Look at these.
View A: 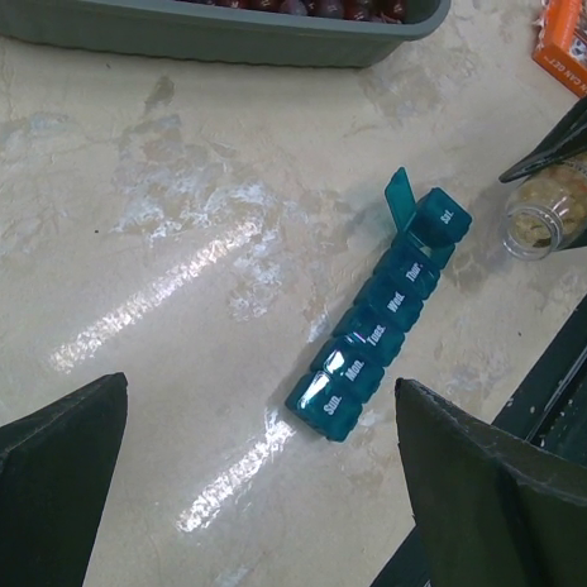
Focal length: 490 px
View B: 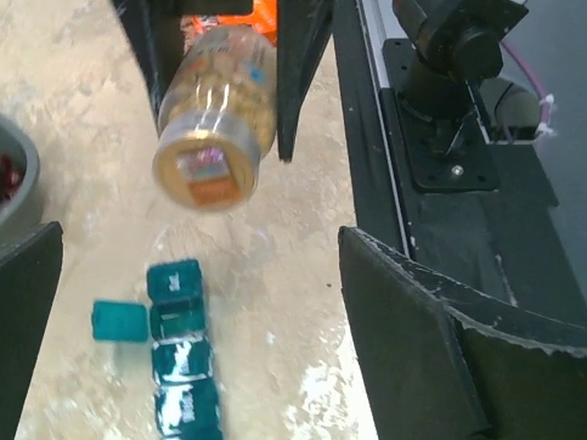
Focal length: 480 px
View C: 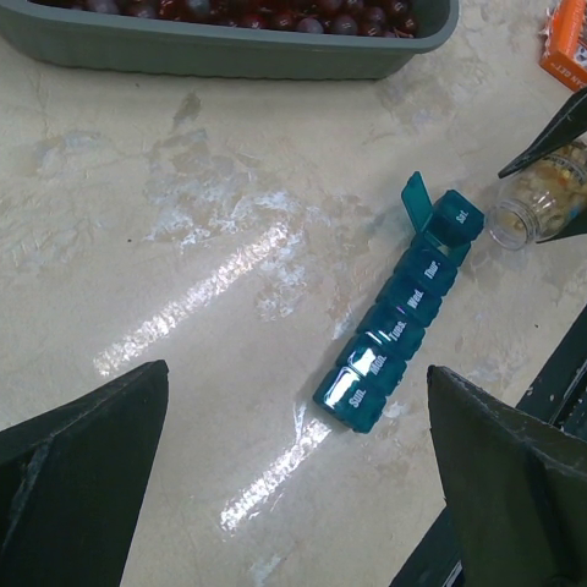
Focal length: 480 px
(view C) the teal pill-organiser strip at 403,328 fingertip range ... 19 cm
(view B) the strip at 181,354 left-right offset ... 2 cm to the left
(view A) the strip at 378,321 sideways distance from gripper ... 7 cm to the right
